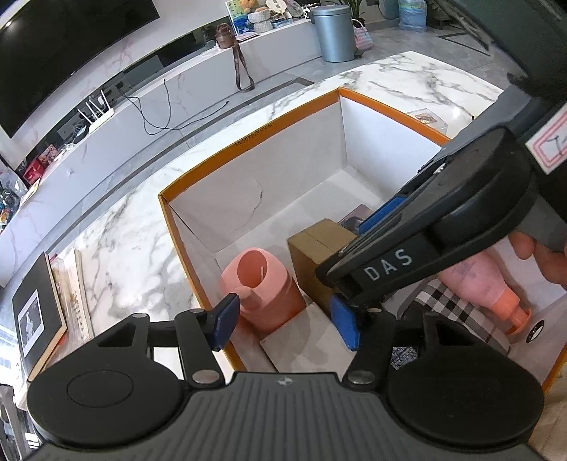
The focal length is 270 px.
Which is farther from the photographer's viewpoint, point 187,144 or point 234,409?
point 187,144

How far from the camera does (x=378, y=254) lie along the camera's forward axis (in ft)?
0.269

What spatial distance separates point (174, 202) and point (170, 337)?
0.546ft

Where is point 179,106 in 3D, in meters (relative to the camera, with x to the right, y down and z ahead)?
(-0.628, -0.777, 1.352)

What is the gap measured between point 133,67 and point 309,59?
3.932ft

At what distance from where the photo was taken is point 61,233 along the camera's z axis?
4.052ft

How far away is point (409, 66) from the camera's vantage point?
0.480m

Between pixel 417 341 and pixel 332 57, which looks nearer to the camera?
pixel 417 341

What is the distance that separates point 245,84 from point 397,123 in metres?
1.574

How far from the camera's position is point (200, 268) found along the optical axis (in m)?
0.202

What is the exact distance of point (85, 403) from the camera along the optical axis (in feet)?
0.129

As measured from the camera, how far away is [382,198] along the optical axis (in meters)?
0.294

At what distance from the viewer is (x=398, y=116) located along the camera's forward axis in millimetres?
201

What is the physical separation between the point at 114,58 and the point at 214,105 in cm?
76.3

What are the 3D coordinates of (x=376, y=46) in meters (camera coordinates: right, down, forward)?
(0.702, -1.448, 1.548)

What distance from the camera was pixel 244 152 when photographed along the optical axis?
23.9cm

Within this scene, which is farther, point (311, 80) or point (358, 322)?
point (311, 80)
